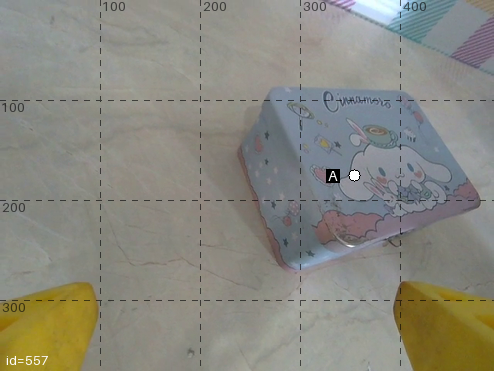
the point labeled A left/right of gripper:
Right
